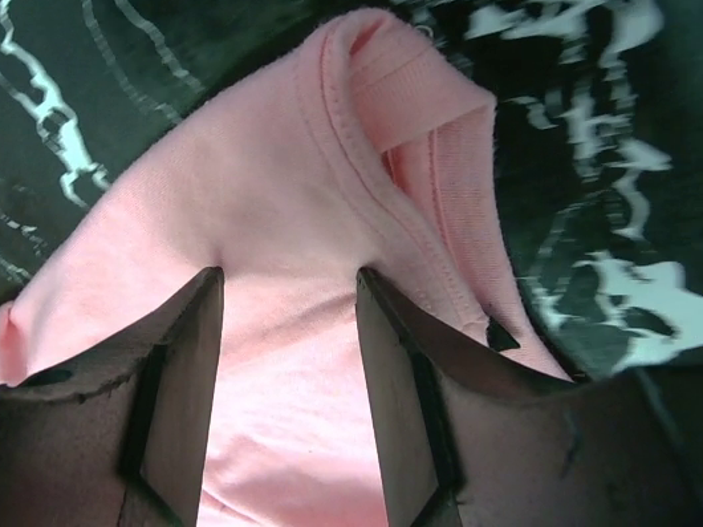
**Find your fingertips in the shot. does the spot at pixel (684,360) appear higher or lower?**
lower

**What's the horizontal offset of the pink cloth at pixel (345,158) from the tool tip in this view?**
right: 0.014 metres

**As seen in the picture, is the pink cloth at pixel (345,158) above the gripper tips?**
yes

